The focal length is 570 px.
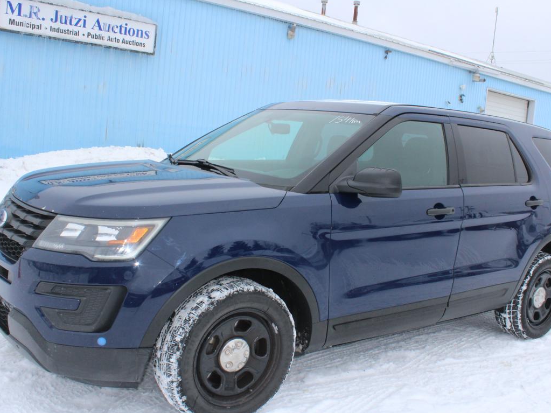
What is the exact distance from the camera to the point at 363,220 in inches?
129

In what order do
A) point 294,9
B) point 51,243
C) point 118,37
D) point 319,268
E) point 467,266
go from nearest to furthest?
point 51,243 → point 319,268 → point 467,266 → point 118,37 → point 294,9

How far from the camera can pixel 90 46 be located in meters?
12.3

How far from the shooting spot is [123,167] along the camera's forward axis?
11.8 ft

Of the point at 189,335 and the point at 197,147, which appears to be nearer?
the point at 189,335

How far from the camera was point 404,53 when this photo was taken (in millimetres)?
18247

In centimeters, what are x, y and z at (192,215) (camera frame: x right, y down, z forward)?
(-39, 4, 270)

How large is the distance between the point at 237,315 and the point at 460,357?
2060 millimetres

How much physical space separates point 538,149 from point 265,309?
3.03 m

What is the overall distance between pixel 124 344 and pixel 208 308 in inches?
16.1

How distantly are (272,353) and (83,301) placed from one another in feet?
3.31

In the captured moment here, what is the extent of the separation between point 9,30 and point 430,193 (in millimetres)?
10398

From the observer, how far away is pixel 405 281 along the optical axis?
3.52m

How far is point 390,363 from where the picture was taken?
391 centimetres

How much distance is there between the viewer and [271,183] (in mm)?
3196

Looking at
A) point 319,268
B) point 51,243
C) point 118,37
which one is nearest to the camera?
point 51,243

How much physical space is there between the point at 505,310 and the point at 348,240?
2036 mm

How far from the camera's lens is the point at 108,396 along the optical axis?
3.12 meters

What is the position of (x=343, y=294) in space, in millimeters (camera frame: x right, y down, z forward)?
(383, 495, 3222)

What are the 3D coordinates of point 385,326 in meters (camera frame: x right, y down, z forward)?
(0.67, 0.73, 3.50)

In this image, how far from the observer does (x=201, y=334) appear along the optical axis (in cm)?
271

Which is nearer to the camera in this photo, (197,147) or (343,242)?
(343,242)

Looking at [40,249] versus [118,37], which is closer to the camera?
[40,249]
